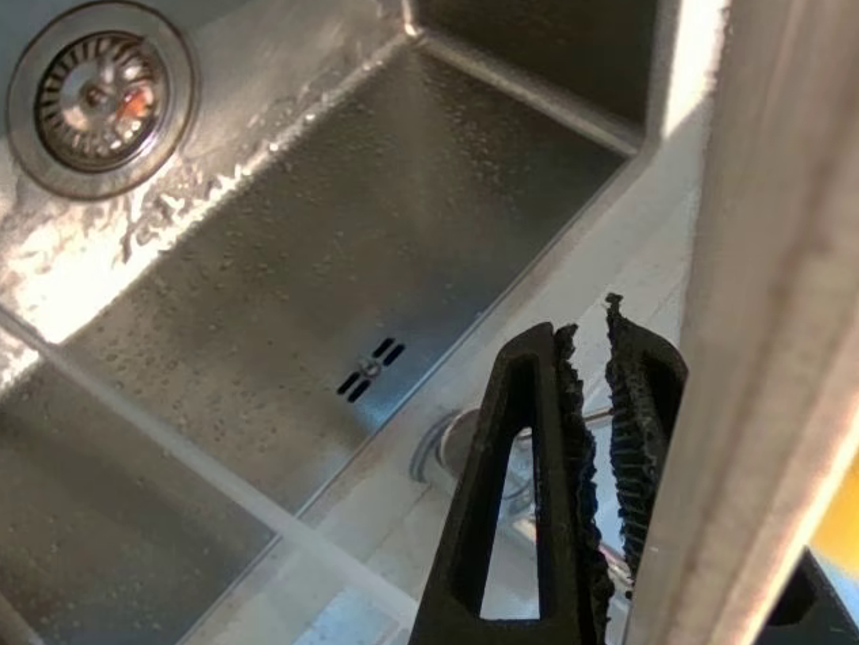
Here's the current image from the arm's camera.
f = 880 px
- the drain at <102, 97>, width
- 11.0 centimetres
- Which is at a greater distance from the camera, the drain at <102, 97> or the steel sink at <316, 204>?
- the steel sink
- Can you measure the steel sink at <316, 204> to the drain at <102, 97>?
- 15.1 centimetres
